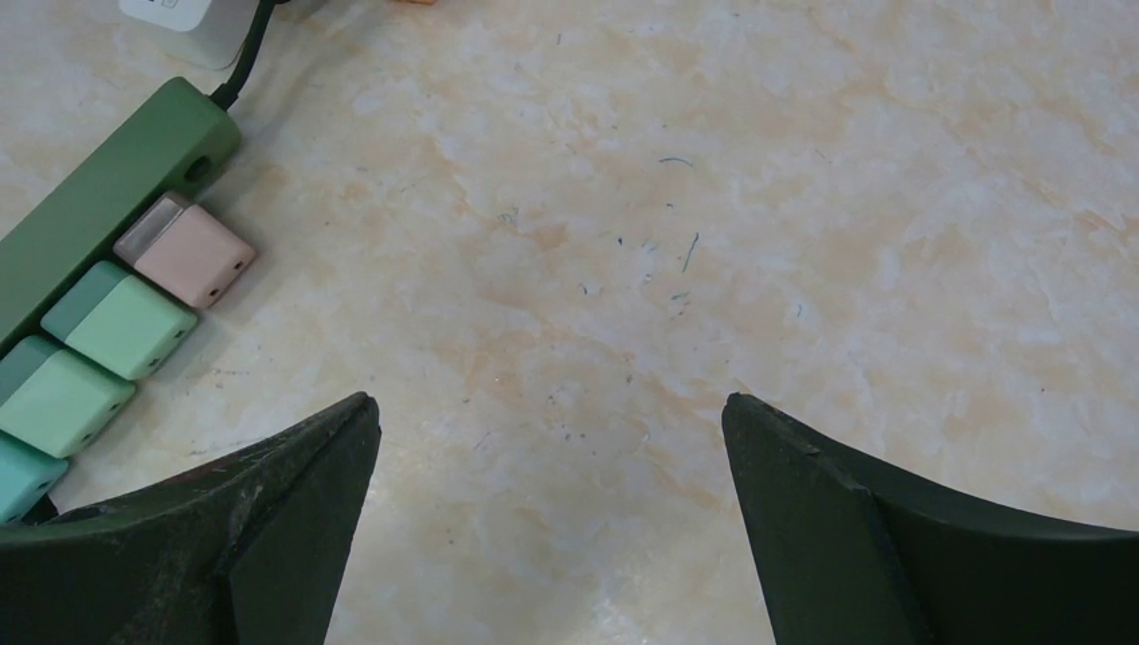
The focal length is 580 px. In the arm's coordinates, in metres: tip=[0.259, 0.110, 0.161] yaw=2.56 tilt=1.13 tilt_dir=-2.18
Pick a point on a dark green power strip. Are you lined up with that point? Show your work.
Dark green power strip: pixel (168, 148)
Spot straight below the gripper: (545, 445)
Offset right in the image ≈ -0.190 m
Offset up in the image ≈ 0.142 m
Image right, in the arm's axes = (cos(yaw), sin(yaw)) = (cos(2.56), sin(2.56)) = (-0.836, 0.549)
Image up, in the arm's axes = (-sin(yaw), cos(yaw)) = (-0.549, -0.836)
Move = offset right * image right + offset up * image up = -0.190 * (-0.836, 0.549) + 0.142 * (-0.549, -0.836) = (0.081, -0.223) m
Goal = tip + move = (0.259, 0.110) + (0.081, -0.223) = (0.340, -0.113) m
Distance to move = sqrt(0.081^2 + (-0.223)^2) = 0.237 m
Lined up (within 0.02 m)? 0.237 >= 0.02, so no
